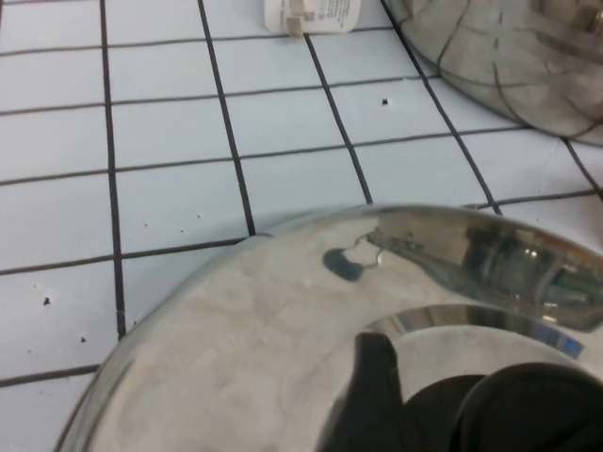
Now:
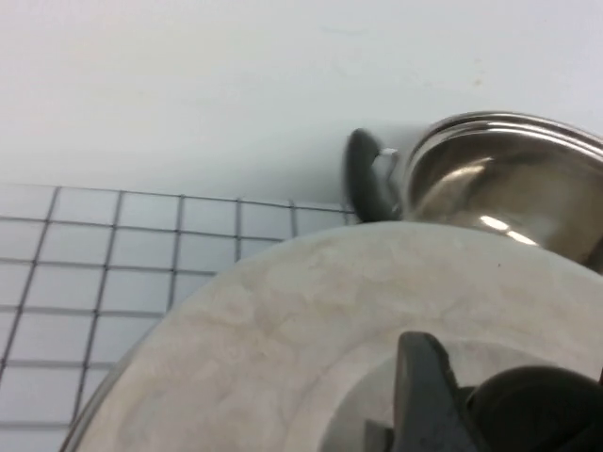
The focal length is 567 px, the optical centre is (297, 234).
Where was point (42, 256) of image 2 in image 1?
out of view
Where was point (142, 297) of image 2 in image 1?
[61, 25]
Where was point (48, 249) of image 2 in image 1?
out of view
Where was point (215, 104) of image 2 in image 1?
out of view
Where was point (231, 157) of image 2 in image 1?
out of view
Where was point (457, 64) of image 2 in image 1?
out of view
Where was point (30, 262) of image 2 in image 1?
out of view
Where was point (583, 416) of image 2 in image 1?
on the gripper
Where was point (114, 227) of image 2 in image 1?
out of view
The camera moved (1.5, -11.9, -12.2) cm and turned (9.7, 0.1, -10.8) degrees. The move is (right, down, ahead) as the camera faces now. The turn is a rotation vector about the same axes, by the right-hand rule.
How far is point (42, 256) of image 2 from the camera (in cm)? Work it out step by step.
In image 1: out of view, so can't triangulate
Estimated depth ≈ 42.3 cm
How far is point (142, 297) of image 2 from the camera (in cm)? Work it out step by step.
In image 1: (61, 25)
Lens distortion: small
Without the rotation = (61, 25) rotated by (-9.7, -0.1, 10.8) degrees = (104, 90)
Disparity in y = 90 − 297 = -207 px
Pixels from centre = 90 − 234 = -144 px
Depth = (focal length × move down − pixels from centre × move ahead) ÷ disparity = (567 × (-11.9) − (-144) × (-12.2)) ÷ (-207) = (-6747.3 − 1756.8) ÷ (-207) = -8504.1 ÷ (-207) = 41.1 cm
